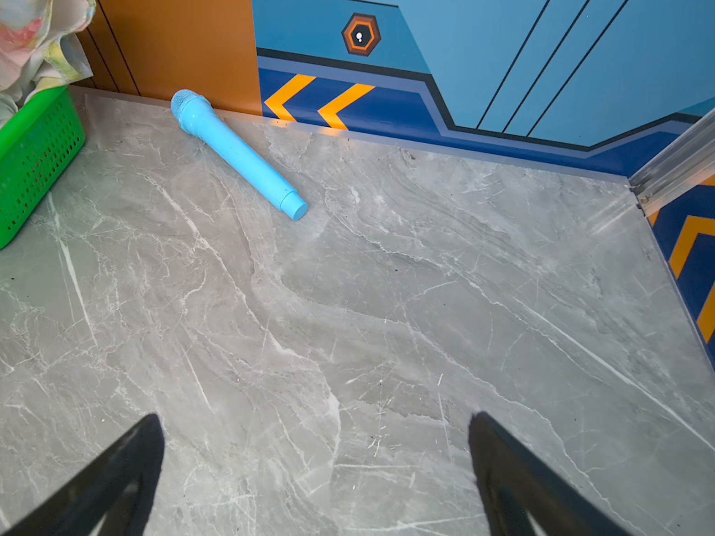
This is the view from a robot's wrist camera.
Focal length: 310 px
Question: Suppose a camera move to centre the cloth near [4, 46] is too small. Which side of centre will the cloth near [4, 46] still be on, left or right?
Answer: left

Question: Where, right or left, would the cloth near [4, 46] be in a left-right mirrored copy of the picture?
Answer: right

